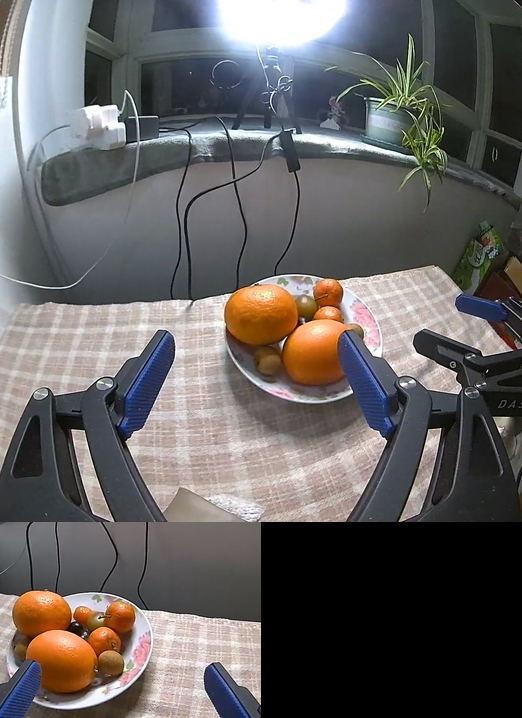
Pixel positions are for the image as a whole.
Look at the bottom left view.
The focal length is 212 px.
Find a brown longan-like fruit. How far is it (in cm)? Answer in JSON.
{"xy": [111, 662], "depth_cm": 20.5}
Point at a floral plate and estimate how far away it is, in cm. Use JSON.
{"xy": [139, 658], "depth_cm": 21.7}
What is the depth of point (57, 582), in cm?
51.9
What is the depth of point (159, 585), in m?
0.442
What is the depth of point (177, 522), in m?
0.348
